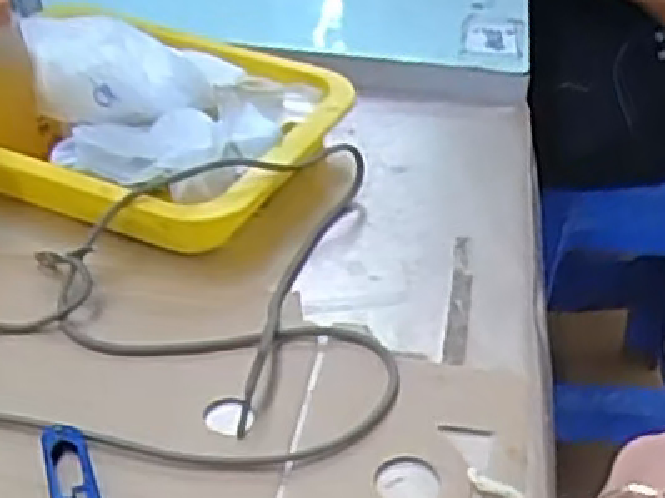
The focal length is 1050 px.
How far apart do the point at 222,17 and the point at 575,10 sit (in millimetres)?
384

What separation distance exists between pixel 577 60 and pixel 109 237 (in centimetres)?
59.8

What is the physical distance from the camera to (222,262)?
2.027 feet

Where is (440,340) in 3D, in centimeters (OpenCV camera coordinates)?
(5.8, 4.9, 55.8)

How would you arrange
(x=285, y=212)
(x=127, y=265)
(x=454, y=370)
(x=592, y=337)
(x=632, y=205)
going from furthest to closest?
(x=592, y=337), (x=632, y=205), (x=285, y=212), (x=127, y=265), (x=454, y=370)

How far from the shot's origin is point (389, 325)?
565 mm

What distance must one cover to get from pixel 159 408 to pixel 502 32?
45.1 centimetres

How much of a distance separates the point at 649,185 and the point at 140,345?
30.34 inches

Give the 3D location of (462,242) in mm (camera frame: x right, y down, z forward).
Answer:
(78, -4, 628)

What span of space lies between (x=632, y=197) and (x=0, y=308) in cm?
79.5

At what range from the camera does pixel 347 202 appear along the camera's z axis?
66.9cm

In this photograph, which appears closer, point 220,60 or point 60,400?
point 60,400

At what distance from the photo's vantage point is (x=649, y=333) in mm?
1635

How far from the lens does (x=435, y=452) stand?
0.492 m

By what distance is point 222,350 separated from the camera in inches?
21.44

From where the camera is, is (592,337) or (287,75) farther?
(592,337)

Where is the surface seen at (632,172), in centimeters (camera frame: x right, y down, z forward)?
(31.7, -8.1, 110.9)

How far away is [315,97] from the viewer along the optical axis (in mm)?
708

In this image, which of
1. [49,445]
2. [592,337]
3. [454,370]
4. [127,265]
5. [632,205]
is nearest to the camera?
[49,445]

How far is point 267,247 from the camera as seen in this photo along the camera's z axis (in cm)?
65.1

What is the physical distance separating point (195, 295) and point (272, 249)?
76mm

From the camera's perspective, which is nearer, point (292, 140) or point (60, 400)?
point (60, 400)

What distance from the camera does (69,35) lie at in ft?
2.171
